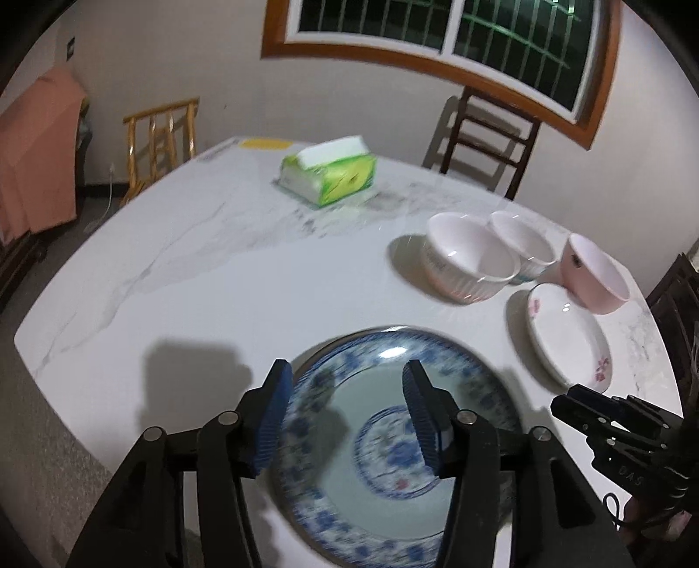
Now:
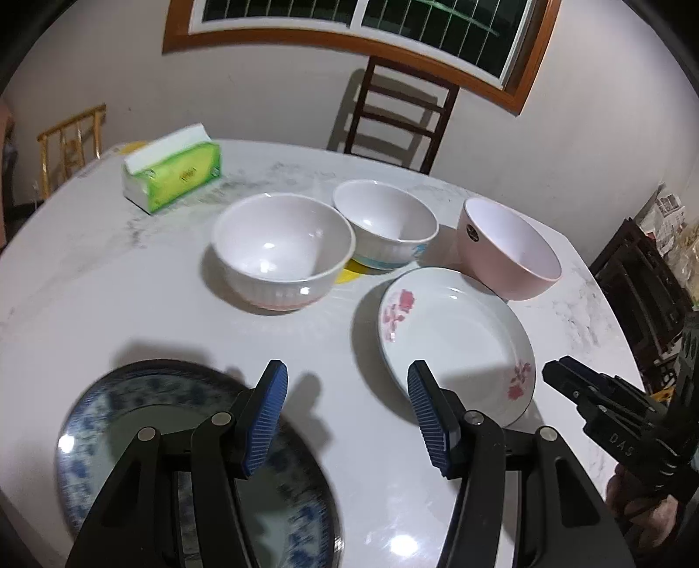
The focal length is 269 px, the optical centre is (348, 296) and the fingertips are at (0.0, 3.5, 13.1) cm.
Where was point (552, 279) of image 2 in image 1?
[625, 300]
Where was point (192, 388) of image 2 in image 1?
[425, 350]
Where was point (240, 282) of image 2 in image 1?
[448, 276]
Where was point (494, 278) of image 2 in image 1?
[587, 296]
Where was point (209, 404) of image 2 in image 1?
[437, 363]
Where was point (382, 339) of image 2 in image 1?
[534, 327]
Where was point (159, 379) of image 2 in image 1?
[398, 342]
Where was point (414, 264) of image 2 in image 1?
[536, 280]
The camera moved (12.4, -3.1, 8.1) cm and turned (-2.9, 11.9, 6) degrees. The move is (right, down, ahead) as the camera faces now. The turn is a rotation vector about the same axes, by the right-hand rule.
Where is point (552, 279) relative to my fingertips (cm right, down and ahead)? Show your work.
Same point in image 1: (625, 300)
Lens distortion: too large to triangulate
Depth by eye ≈ 22.5 cm
Right of the camera ≈ 21.7 cm
Down from the camera ≈ -1.8 cm
Offset = (right, down, depth) − fingertips = (21.7, -1.8, 22.5) − (0.0, 3.5, 13.1) = (21.7, -5.3, 9.4) cm
Would the fingertips close on that exact spot? no
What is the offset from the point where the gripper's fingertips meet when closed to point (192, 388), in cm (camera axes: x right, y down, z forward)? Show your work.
Same point in image 1: (425, 350)
Lens distortion: too large to triangulate
Depth by eye ≈ 14.6 cm
Right of the camera ≈ -10.1 cm
Down from the camera ≈ 5.9 cm
Offset = (right, down, depth) − fingertips = (-10.1, 5.9, 14.6) − (0.0, 3.5, 13.1) = (-10.1, 2.4, 1.5) cm
Would the fingertips close on that exact spot? no
